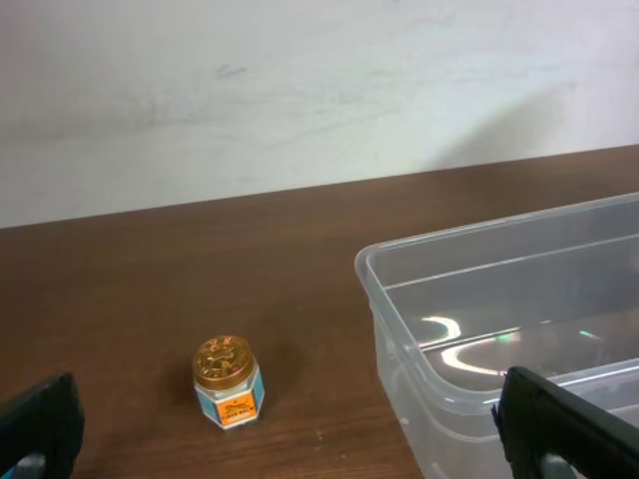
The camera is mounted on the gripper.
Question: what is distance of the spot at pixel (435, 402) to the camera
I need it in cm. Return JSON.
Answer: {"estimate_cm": 18.5}

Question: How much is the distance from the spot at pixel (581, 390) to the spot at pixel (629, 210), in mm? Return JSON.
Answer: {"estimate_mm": 185}

